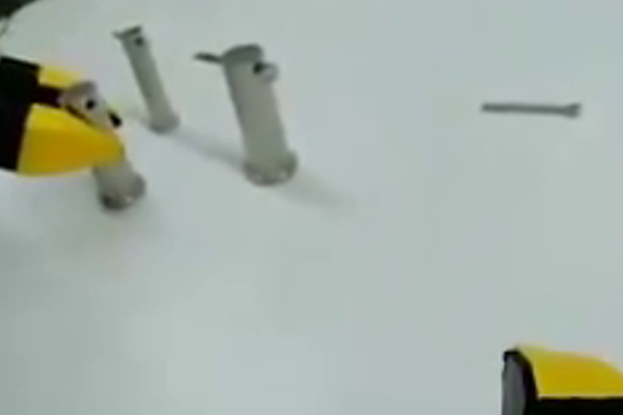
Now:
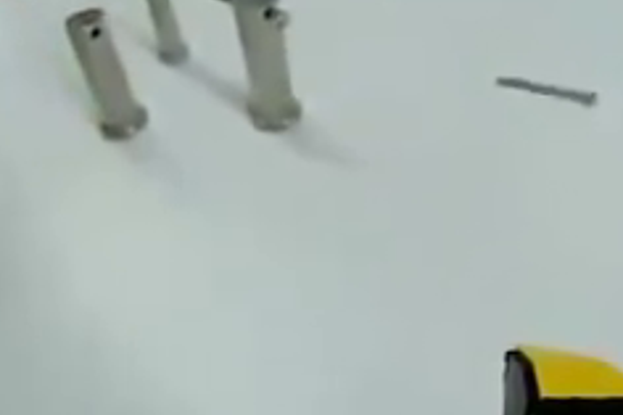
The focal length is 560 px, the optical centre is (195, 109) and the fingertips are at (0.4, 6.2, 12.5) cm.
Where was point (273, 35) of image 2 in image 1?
[263, 90]
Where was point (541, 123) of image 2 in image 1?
[524, 142]
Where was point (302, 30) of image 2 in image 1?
[287, 85]
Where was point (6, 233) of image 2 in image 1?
[16, 306]
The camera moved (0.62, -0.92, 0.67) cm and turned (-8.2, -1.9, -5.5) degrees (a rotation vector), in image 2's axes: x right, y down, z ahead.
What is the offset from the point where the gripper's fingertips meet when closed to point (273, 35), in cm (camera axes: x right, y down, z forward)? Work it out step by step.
In image 1: (263, 90)
Lens distortion: small
Corrected for the turn = (263, 90) rotated by (8.2, 1.9, 5.5) degrees = (288, 16)
Disparity in y = 16 - 35 = -19 px
Pixels from centre = 16 - 109 = -93 px
Depth = (focal length · move down - pixels from centre · move ahead) / disparity = (560 · (-0.92) - (-93) · 0.67) / (-19) = (-515.2 - (-62.31)) / (-19) = -452.89 / (-19) = 23.8 cm
Right of the camera = (x - centre x) · depth / focal length = (273 - 195) · 23.8 / 560 = 3.3 cm
Down from the camera = (y - centre y) · depth / focal length = (35 - 109) · 23.8 / 560 = -3.1 cm
Offset = (right, down, depth) - fingertips = (3.3, -3.1, 23.8) - (0.4, 6.2, 12.5) = (2.9, -9.3, 11.3) cm
Would closing now pinch that exact spot? no
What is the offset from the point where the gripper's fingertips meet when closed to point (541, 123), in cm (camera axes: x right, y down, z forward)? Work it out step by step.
In image 1: (524, 142)
Lens distortion: too large to triangulate
Depth ≈ 22.2 cm
Right of the camera ≈ 15.8 cm
Down from the camera ≈ 0.7 cm
Offset = (right, down, depth) - fingertips = (15.8, 0.7, 22.2) - (0.4, 6.2, 12.5) = (15.4, -5.5, 9.7) cm
Would closing now pinch that exact spot? no
